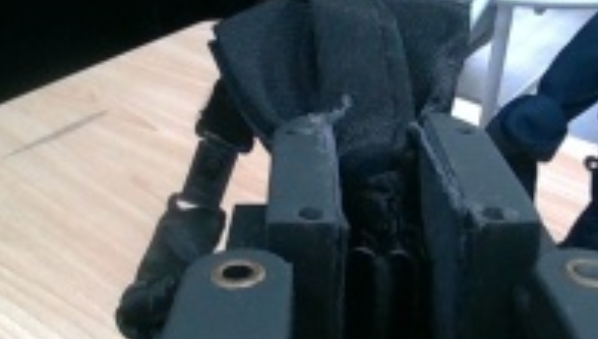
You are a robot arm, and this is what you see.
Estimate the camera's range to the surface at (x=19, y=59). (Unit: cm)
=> About 122.8 cm.
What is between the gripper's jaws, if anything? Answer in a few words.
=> Dark folded fabric
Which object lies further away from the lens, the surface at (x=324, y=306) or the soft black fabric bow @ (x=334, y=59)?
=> The soft black fabric bow @ (x=334, y=59).
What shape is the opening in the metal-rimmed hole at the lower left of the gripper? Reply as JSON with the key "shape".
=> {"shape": "round"}
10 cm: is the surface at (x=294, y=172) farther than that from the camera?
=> Nope.
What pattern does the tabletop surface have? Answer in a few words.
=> Light wood grain
